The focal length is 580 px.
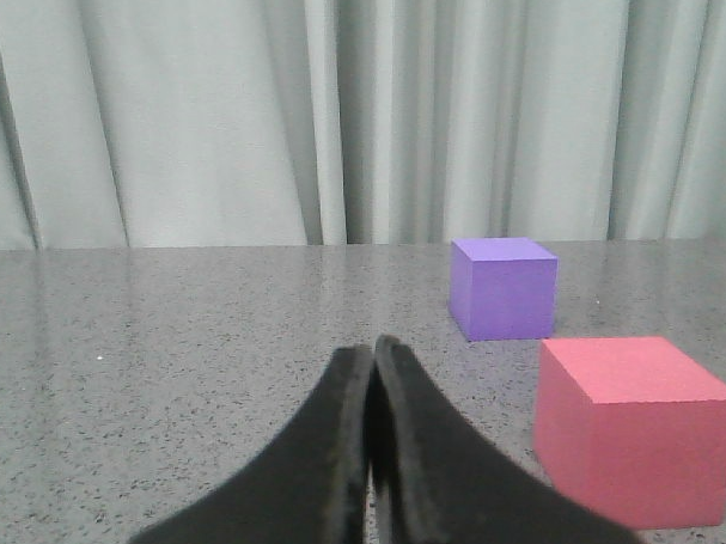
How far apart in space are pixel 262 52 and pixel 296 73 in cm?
4.4

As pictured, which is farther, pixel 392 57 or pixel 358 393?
pixel 392 57

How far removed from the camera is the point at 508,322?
0.41 metres

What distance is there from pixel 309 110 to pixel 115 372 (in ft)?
1.23

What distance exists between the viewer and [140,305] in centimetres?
49.4

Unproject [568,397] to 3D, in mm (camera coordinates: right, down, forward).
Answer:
(87, 53, 249)

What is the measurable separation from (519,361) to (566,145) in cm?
36.5

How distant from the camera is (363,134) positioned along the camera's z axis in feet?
2.18

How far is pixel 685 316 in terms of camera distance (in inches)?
18.20

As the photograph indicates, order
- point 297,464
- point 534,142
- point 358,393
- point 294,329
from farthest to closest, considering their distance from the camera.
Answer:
1. point 534,142
2. point 294,329
3. point 358,393
4. point 297,464

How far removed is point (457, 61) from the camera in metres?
0.64

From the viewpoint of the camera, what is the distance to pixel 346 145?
0.67m

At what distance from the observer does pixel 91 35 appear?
0.60 m

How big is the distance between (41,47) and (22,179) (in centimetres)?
14.5

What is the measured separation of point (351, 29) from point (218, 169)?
21.0 cm

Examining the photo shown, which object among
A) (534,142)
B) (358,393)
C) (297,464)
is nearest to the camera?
(297,464)

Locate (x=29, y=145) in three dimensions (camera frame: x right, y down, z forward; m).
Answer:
(-0.346, -0.132, 0.613)

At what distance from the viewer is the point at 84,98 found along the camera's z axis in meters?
0.61

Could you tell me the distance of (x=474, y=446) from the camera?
8.0 centimetres

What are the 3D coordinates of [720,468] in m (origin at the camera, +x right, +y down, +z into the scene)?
(0.142, 0.078, 0.236)

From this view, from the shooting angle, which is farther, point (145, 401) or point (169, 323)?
point (169, 323)

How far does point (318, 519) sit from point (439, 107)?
0.65 m

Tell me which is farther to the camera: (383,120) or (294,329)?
(383,120)
